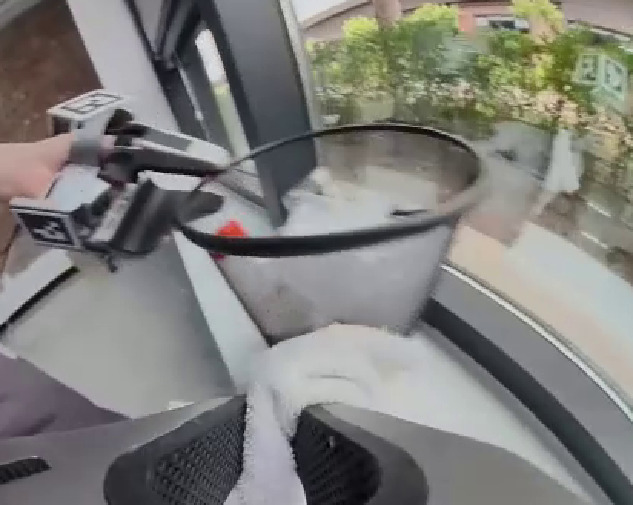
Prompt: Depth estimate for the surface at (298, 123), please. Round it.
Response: Approximately 45 cm.

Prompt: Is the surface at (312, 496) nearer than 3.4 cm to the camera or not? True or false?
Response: False

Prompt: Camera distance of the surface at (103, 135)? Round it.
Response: The camera is 14 cm from the surface at (103, 135).

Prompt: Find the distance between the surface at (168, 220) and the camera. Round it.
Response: It's about 20 cm away.

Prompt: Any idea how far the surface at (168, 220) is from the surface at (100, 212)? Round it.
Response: About 6 cm, straight-line.

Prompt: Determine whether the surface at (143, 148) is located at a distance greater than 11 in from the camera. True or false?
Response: False

